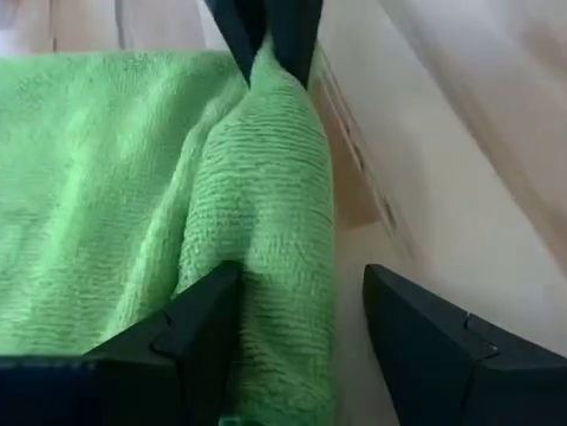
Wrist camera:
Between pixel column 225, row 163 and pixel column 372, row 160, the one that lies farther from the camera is pixel column 372, row 160.
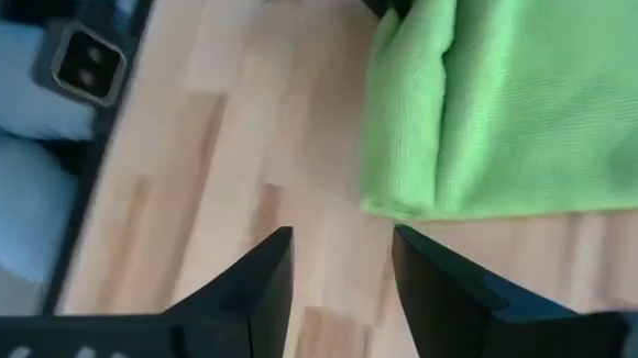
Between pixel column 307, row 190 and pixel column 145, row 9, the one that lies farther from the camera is pixel column 145, row 9.
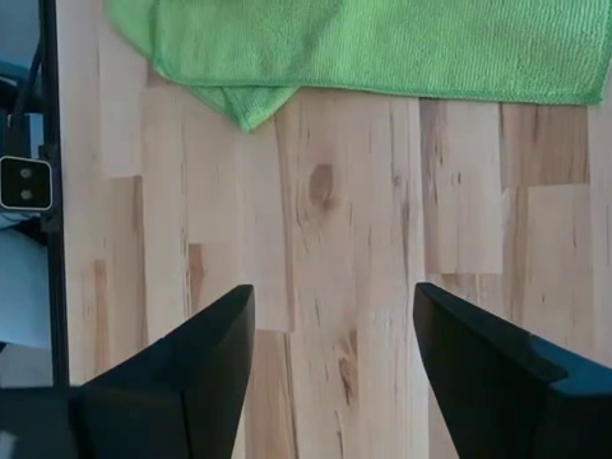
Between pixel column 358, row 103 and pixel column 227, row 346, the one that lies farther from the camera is pixel column 358, row 103.
